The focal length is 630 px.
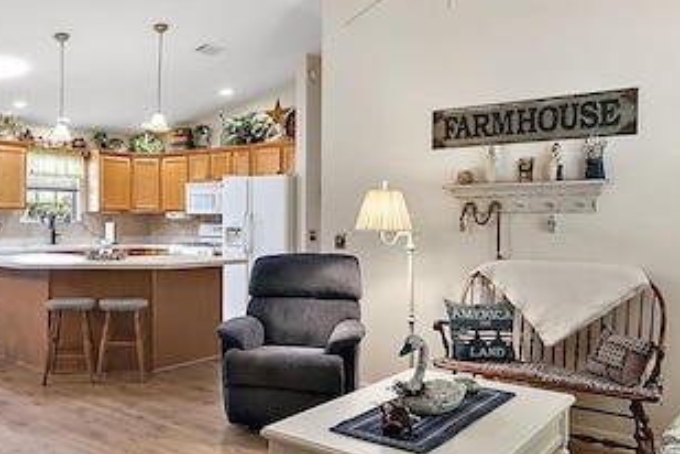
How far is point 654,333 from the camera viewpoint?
13.0 feet

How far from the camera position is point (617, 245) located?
4.09m

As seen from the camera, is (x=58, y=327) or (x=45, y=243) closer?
(x=58, y=327)

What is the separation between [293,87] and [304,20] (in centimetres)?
199

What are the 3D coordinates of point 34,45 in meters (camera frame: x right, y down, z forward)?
(-2.63, -1.56, 5.00)

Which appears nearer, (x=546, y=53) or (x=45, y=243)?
(x=546, y=53)

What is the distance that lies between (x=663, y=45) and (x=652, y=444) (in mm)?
2151

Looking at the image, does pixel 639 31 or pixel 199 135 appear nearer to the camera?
pixel 639 31

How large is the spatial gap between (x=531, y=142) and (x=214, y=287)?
9.63 ft

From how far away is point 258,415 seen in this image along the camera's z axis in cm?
364

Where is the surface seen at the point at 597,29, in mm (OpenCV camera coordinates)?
(1465, -1173, 4097)

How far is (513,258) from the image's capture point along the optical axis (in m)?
4.29

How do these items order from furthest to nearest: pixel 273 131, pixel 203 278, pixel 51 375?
pixel 273 131 → pixel 203 278 → pixel 51 375

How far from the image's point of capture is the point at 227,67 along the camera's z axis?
248 inches

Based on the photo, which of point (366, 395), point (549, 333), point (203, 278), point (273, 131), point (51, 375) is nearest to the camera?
point (366, 395)

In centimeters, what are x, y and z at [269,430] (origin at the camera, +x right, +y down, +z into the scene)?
(-26, 71, 223)

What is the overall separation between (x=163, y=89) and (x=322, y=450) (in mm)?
5468

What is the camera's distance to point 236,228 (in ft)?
21.1

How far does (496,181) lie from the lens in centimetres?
426

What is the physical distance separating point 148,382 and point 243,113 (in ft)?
13.1

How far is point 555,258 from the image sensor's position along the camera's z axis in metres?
4.21

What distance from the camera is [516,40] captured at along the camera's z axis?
4.29 m

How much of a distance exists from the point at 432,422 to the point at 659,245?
7.22ft
